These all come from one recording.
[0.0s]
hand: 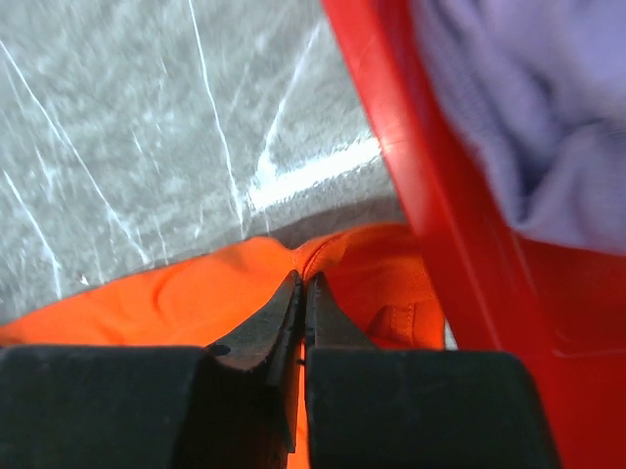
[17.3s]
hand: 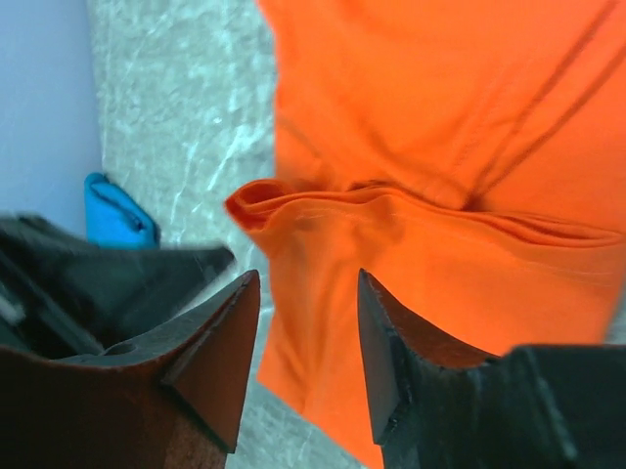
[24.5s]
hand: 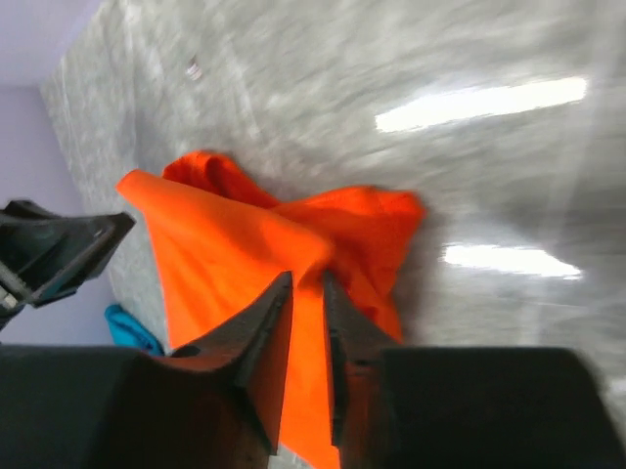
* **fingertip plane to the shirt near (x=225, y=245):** 4.6 centimeters
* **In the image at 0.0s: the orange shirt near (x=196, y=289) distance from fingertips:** 14.5 centimeters
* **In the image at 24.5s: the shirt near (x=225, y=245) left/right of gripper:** Left
